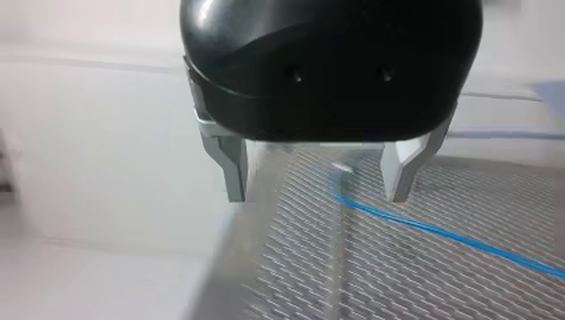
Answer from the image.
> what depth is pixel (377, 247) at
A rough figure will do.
19 in, roughly.
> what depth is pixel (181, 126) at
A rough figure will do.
51 in, roughly.
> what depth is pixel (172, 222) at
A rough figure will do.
58 in, roughly.
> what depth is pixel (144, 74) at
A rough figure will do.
49 in, roughly.
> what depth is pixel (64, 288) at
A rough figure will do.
53 in, roughly.
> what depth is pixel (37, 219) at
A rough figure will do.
61 in, roughly.
